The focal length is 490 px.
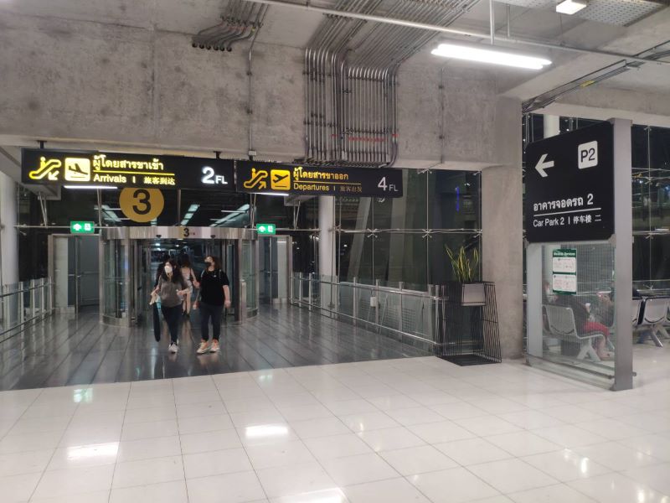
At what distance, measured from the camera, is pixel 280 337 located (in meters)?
9.05

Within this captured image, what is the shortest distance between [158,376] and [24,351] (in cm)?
299

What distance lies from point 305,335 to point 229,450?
539 centimetres

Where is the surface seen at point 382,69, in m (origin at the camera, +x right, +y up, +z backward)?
(0.62, 2.40, -6.51)

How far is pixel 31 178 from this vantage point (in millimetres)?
5352

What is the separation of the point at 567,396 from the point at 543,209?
96.4 inches

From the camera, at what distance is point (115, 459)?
12.0ft

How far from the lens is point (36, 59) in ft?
17.5

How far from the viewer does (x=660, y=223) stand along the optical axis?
15.0 meters

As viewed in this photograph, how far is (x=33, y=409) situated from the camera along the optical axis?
4.85m

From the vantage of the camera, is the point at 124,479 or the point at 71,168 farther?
the point at 71,168

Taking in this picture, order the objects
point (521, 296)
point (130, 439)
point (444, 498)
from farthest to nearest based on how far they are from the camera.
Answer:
point (521, 296) > point (130, 439) > point (444, 498)

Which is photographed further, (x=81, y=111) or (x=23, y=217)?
(x=23, y=217)

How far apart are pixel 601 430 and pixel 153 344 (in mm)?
6782

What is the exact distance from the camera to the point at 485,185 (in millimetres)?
7512

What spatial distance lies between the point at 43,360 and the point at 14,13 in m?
4.51

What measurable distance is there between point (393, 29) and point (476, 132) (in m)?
2.19

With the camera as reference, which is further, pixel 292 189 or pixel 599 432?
pixel 292 189

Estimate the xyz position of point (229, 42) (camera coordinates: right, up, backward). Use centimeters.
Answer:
(-123, 244, -578)

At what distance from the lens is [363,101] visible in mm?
6504

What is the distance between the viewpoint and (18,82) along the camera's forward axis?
207 inches

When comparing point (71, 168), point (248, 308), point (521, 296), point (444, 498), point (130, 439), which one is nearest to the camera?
point (444, 498)

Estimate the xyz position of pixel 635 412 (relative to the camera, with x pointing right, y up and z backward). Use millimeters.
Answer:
(2861, -1536, -4707)
